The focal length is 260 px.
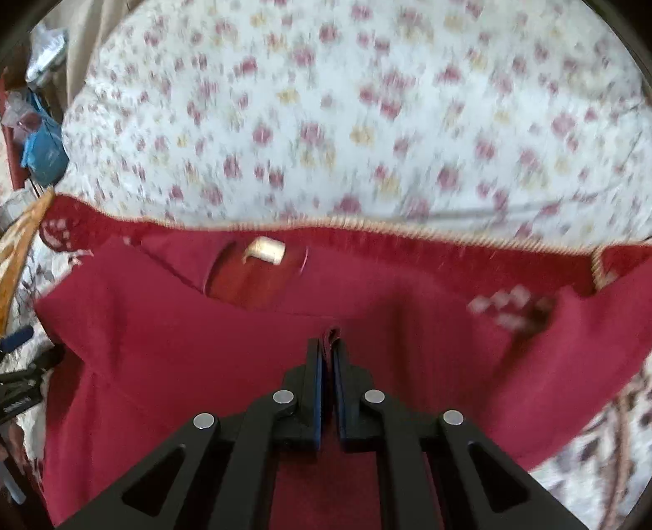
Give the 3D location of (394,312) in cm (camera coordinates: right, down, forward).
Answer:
(5.2, 3.6, 18.5)

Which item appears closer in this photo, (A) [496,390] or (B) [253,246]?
(A) [496,390]

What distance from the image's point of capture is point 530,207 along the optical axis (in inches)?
8.86

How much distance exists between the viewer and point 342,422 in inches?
2.65

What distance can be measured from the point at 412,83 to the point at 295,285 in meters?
0.264

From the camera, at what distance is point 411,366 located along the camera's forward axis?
0.492ft

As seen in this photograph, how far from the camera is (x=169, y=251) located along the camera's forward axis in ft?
0.805

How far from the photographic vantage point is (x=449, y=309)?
0.181 metres

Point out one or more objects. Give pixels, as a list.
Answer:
- shirt (181, 350)
- blanket (596, 471)

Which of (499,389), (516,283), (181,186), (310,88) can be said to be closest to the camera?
(499,389)

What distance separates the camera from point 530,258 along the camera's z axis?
0.769 ft

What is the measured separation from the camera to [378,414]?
0.219 feet

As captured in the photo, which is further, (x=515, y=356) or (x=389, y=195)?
(x=389, y=195)

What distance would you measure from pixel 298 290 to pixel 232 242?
4.39 inches

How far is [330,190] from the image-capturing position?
0.935 feet

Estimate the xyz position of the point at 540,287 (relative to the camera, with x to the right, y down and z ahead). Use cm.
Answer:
(23.7, 2.0, 20.8)

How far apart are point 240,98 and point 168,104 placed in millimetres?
163

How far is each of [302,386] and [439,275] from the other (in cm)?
20.0
